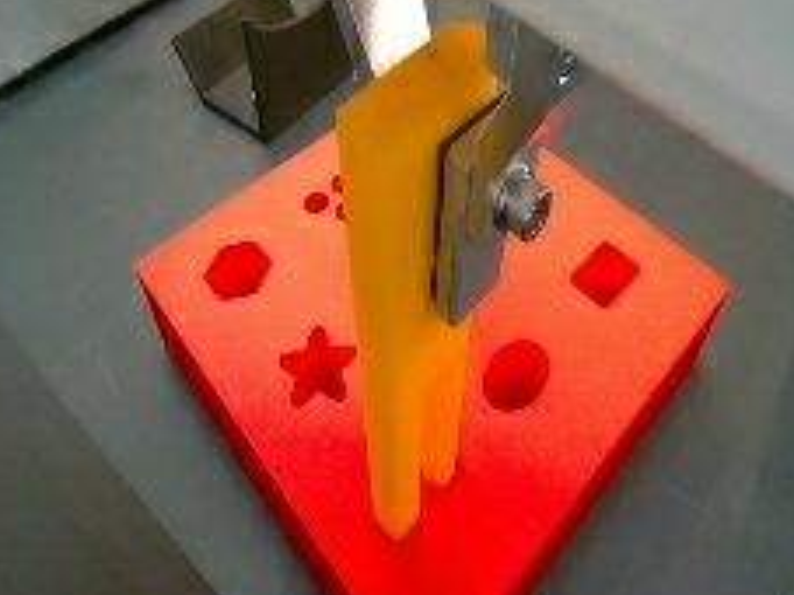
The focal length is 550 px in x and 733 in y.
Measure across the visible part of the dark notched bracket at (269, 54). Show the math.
Actual span ≈ 11.3 cm
Edge pixels: (234, 2), (306, 109)
Span in the image = √((306 − 234)² + (109 − 2)²) = 129 px
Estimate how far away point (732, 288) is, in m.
0.35
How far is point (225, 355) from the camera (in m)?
0.27
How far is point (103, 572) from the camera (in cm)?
22.4
